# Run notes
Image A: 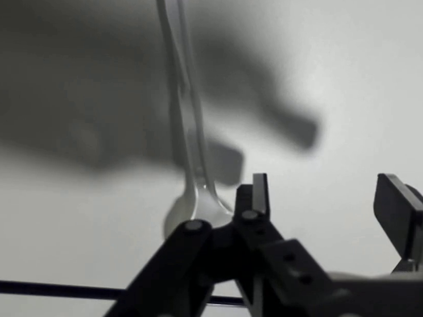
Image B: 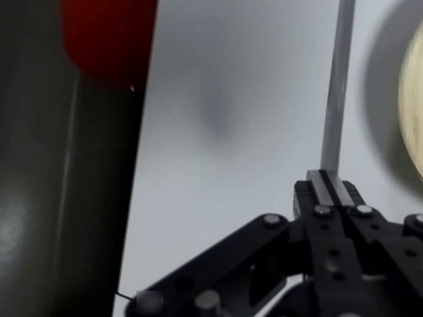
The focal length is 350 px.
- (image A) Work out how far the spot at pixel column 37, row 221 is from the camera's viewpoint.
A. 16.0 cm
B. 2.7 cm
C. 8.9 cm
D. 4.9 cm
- A
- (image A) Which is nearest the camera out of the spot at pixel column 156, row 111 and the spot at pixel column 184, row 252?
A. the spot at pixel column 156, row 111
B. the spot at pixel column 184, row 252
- B
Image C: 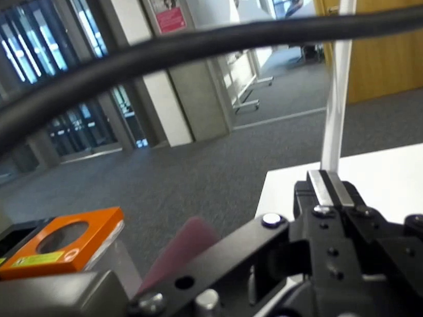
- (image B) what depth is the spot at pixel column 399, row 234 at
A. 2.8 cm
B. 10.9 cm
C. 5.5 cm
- B
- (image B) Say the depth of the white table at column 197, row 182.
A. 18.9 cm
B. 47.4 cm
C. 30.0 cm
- B
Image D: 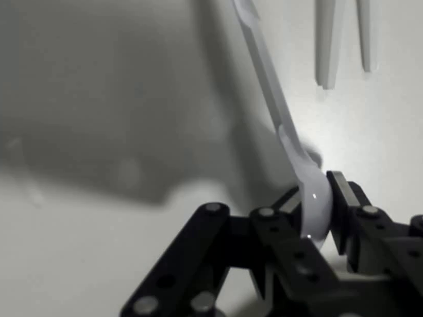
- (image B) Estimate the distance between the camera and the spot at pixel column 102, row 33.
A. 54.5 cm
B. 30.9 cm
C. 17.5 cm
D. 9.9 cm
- A
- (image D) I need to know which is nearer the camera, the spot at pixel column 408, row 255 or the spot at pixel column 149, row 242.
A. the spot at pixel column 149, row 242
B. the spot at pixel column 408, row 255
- B
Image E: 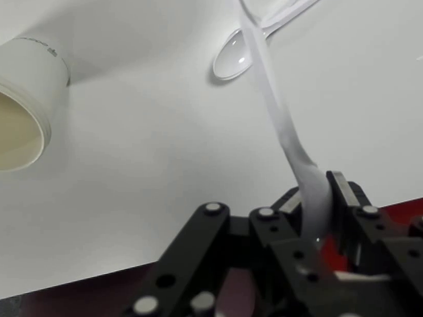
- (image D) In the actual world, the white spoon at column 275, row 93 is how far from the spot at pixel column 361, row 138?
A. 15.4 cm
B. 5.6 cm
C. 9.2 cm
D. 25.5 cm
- B
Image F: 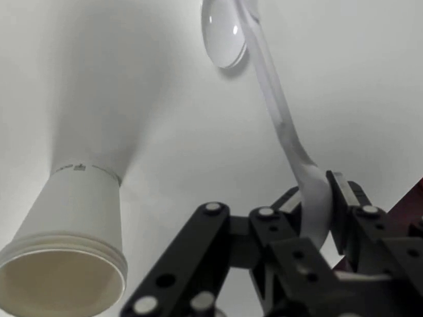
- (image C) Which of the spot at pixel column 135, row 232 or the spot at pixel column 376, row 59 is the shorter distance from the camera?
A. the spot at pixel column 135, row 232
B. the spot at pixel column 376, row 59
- A
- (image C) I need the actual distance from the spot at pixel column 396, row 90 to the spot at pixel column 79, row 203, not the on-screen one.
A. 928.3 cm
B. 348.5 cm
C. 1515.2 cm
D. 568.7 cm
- B
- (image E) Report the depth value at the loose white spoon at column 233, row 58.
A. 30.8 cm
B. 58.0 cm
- A
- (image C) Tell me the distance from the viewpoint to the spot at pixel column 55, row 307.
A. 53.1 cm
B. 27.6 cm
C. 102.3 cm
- C
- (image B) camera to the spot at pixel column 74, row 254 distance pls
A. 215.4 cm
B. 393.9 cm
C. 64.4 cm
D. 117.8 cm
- C
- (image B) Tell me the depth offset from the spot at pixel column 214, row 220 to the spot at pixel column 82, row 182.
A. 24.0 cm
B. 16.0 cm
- B
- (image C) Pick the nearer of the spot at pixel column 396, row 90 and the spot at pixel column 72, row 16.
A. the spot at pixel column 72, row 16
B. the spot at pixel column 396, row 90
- B
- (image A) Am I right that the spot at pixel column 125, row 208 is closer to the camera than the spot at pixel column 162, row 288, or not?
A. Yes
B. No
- B
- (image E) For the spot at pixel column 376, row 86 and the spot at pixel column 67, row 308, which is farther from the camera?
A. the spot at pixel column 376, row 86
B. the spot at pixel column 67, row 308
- B
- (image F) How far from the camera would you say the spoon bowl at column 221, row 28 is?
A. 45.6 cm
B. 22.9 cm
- B
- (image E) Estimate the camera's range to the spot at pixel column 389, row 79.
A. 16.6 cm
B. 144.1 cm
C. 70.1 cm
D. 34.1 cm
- D
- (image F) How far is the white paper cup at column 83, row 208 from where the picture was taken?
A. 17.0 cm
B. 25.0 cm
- B
